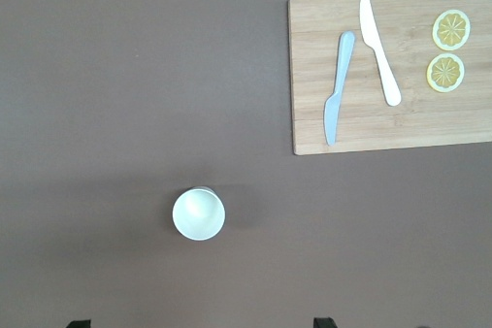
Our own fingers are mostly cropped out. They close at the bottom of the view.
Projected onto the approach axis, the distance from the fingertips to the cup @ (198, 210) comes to 0.443 meters.
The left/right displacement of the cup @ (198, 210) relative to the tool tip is 0.032 meters left.
